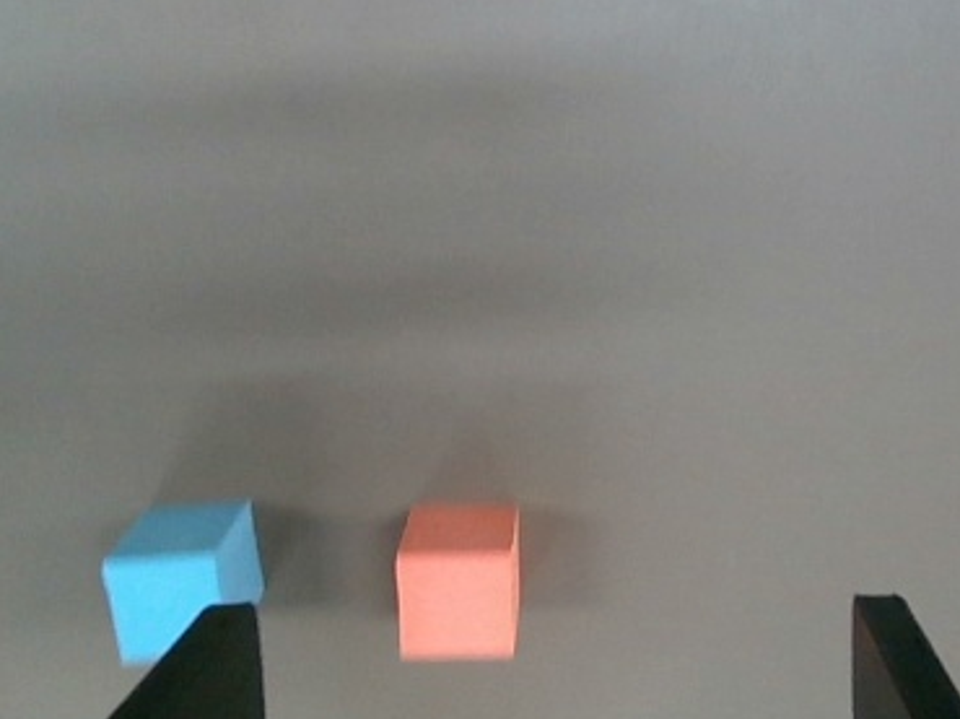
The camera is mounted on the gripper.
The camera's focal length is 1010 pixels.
The width of the orange cube seen at (x=457, y=582) is 6.6 cm.
The orange cube seen at (x=457, y=582) has a depth from the camera of 53.2 cm.
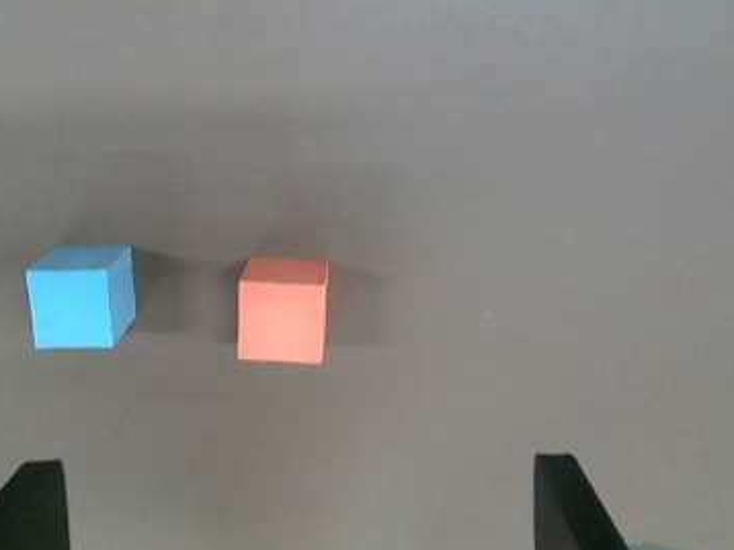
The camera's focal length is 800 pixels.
The width of the loose light blue block seen at (x=80, y=296) is 7.8 cm.
The loose light blue block seen at (x=80, y=296) has a depth from the camera of 56.3 cm.
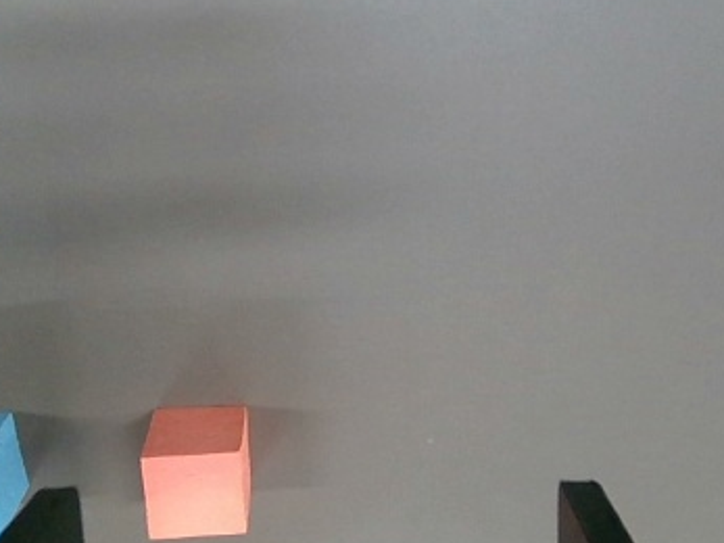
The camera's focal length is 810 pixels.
The orange cube seen at (x=197, y=473) has a depth from the camera of 49.5 cm.
